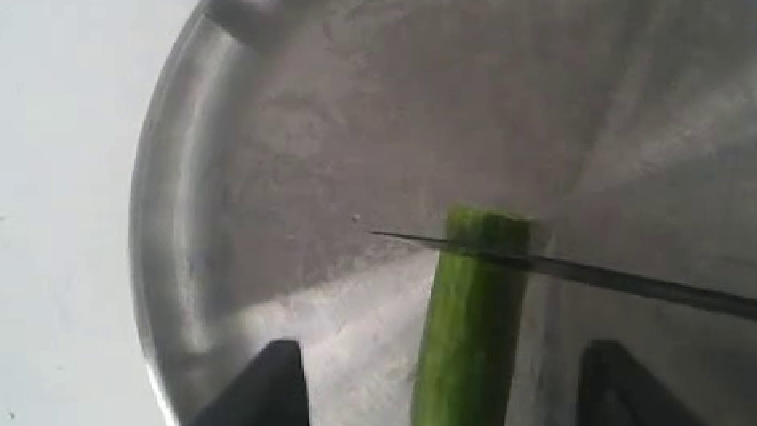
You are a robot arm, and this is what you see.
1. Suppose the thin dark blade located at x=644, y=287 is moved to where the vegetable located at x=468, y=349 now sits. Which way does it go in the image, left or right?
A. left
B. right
A
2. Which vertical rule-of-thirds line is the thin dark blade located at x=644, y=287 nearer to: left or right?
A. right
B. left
A
